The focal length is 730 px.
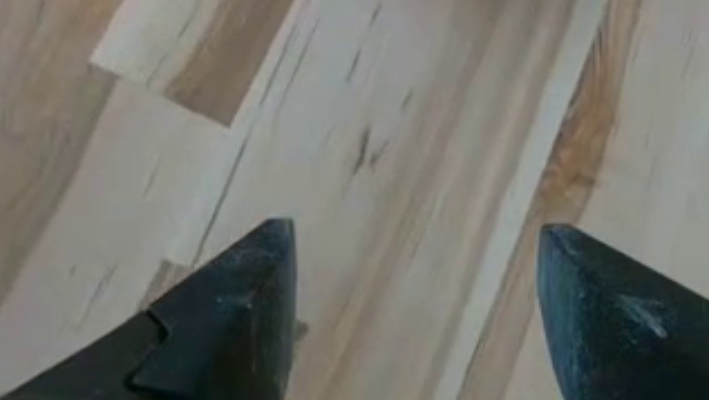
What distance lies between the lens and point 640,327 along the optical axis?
3.02 inches

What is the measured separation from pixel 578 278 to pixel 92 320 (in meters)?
0.140

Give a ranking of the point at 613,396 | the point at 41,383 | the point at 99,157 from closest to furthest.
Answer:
the point at 41,383, the point at 613,396, the point at 99,157

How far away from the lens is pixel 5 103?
195mm

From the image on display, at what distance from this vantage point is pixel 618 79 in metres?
0.215

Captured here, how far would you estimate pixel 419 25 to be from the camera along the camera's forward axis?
211mm

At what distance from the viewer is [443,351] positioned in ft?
0.654

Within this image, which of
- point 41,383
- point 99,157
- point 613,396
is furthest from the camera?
point 99,157

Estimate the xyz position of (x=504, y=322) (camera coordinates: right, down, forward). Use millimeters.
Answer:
(41, 33, 202)

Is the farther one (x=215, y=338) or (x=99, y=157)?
(x=99, y=157)

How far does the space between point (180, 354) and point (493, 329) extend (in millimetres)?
146

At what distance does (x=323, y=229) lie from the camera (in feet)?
0.657

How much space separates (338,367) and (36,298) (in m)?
0.080

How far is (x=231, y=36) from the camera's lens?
8.04 inches

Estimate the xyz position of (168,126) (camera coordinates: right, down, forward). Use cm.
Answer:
(-5.1, -2.1, 19.9)

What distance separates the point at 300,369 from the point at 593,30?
132mm

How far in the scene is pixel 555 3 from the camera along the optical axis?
21.6cm

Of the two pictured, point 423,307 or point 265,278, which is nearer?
point 265,278

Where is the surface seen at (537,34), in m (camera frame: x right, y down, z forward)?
(0.055, -0.050, 0.214)

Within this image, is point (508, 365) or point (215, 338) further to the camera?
point (508, 365)

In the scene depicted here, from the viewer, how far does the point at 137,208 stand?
0.195 metres

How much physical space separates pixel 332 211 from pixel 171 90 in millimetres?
56

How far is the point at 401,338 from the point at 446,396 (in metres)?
0.019
